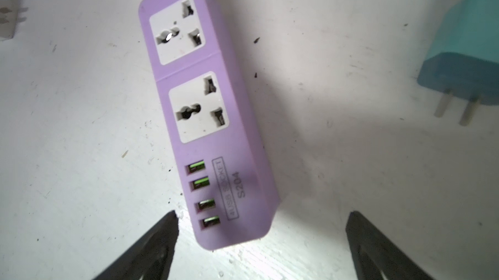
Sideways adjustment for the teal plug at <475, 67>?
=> 107mm to the right.
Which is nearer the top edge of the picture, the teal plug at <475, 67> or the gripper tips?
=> The teal plug at <475, 67>.
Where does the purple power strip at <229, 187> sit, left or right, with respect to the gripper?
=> Left.
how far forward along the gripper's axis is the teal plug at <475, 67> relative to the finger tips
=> 32mm.
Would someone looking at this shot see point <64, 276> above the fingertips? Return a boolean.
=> False.
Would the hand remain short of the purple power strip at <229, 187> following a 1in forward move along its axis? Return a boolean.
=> False
